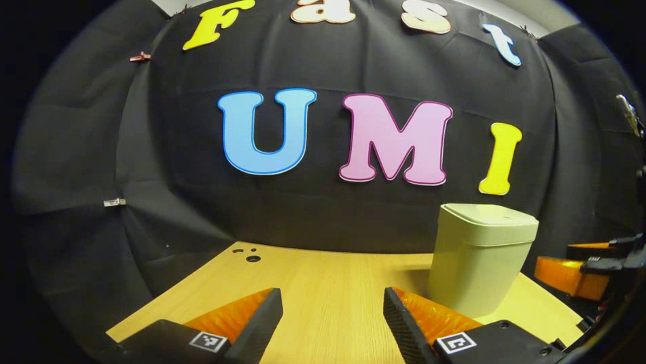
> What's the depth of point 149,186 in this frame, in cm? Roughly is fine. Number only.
64
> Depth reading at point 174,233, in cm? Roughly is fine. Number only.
69
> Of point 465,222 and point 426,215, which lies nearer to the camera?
point 465,222
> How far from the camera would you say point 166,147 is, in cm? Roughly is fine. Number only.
68
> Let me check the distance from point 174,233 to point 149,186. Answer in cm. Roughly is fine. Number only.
23
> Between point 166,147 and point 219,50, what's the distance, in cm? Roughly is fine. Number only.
46
